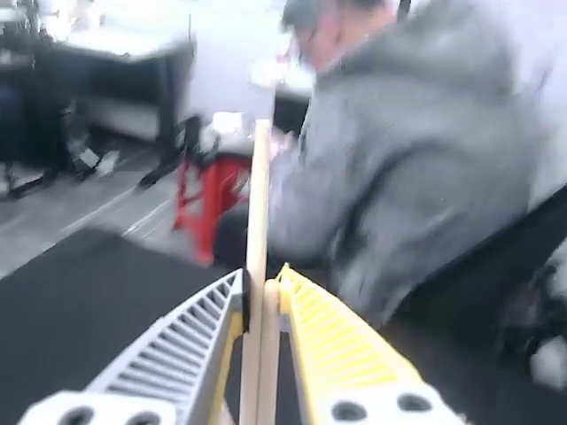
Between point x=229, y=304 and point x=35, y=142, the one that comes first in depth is point x=229, y=304.
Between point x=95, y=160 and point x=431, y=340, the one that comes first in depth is point x=431, y=340.
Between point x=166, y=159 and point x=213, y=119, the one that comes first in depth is point x=213, y=119.
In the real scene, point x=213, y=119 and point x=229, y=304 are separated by 1.52 metres, point to point.
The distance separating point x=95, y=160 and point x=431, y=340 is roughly 2.21 metres.
